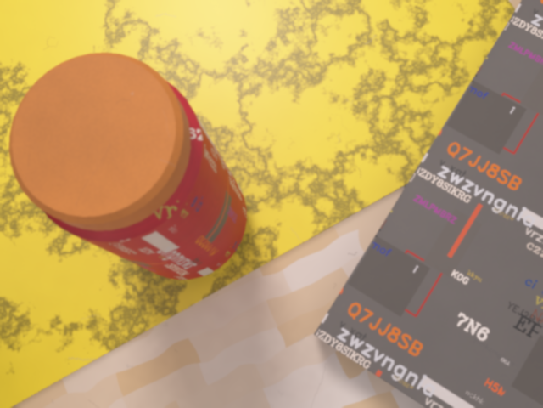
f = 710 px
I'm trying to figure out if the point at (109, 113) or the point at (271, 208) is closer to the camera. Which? The point at (109, 113)
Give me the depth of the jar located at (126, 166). 0.220 metres
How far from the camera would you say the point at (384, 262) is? 0.321 metres
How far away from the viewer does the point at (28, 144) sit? 0.225 metres
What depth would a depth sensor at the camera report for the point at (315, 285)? 0.344 metres
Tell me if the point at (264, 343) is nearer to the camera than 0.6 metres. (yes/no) Yes
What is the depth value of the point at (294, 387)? 0.335 metres
